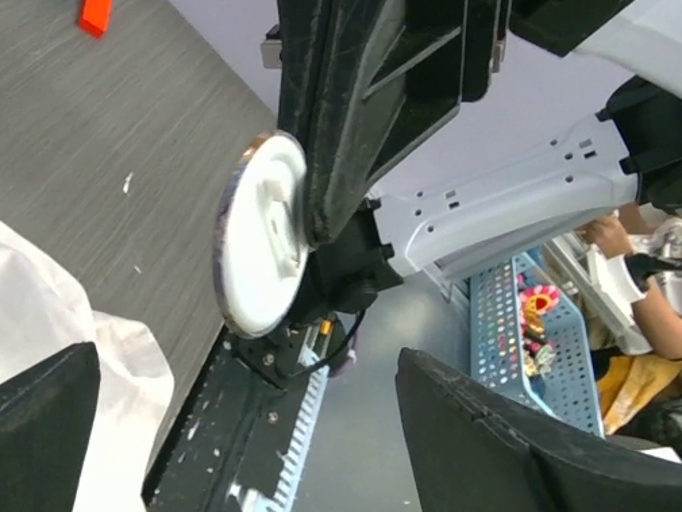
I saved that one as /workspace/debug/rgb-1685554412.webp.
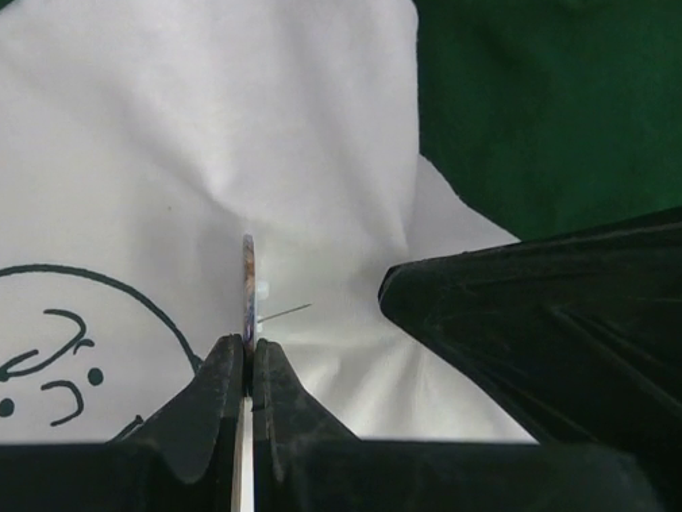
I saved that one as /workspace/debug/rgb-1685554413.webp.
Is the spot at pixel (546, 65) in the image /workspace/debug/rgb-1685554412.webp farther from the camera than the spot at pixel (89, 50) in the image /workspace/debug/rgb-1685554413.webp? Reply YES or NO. YES
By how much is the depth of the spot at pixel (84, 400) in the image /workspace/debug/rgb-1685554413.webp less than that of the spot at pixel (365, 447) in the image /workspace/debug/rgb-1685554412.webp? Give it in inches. 18.0 in
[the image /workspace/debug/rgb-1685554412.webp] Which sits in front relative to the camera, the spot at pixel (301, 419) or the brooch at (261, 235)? the brooch at (261, 235)
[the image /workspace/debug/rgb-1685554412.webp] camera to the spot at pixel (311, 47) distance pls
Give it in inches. 5.5 in
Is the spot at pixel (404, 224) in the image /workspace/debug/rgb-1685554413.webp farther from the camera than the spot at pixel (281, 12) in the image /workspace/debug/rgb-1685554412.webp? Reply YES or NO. YES
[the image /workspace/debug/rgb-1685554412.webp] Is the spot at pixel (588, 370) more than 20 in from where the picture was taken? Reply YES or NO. YES
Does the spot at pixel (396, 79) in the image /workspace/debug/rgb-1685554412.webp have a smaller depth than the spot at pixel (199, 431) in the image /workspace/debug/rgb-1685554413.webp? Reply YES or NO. NO
